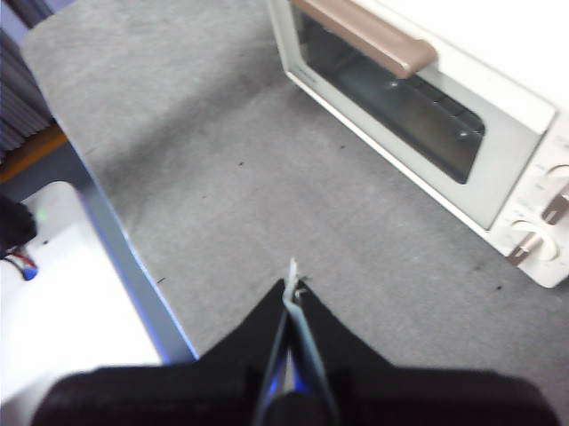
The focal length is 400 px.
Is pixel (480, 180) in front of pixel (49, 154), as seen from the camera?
yes
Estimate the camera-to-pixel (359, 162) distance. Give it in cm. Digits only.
44.7
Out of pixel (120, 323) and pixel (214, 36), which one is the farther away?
pixel (214, 36)
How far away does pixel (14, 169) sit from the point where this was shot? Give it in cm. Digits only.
159.7
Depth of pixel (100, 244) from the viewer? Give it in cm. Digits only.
45.4
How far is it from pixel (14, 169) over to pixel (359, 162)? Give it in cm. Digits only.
164.8
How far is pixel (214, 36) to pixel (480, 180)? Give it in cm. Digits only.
43.9
